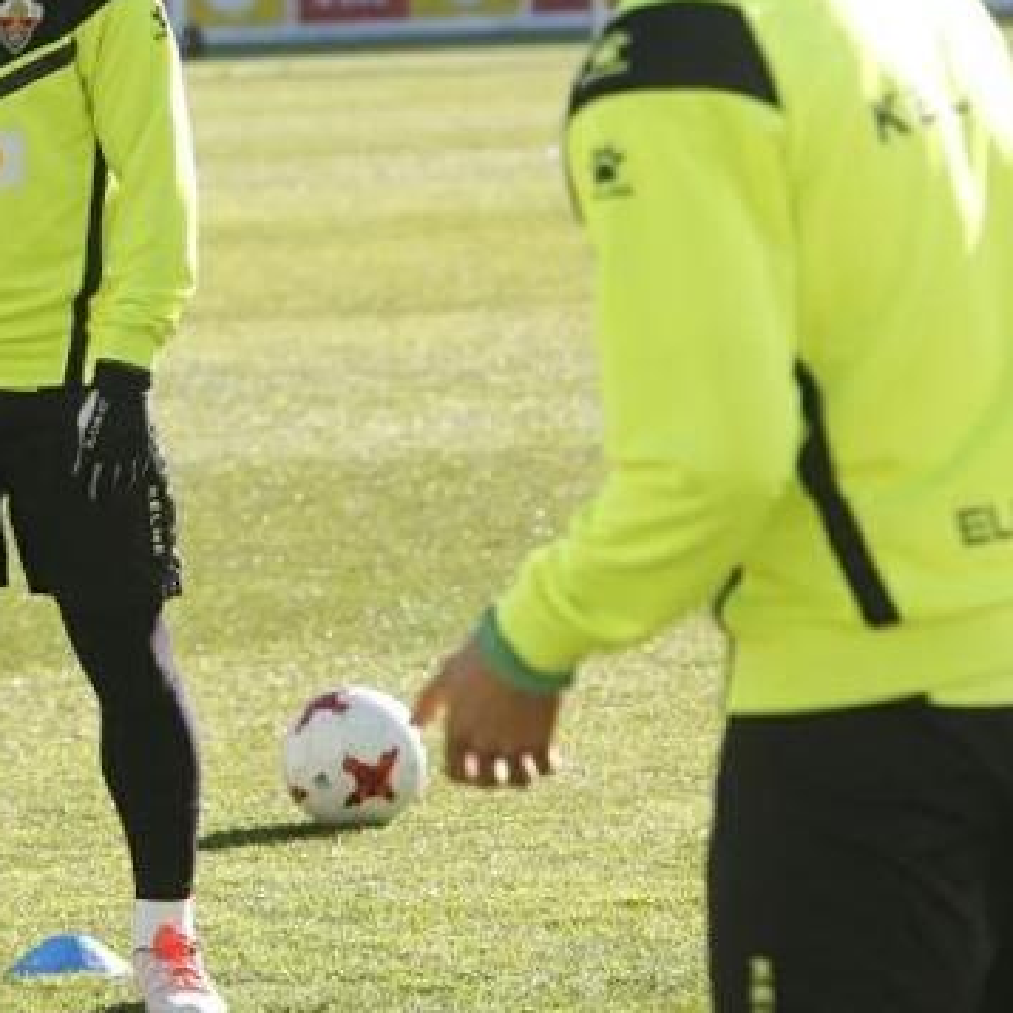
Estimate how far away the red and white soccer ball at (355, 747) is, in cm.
1626.9
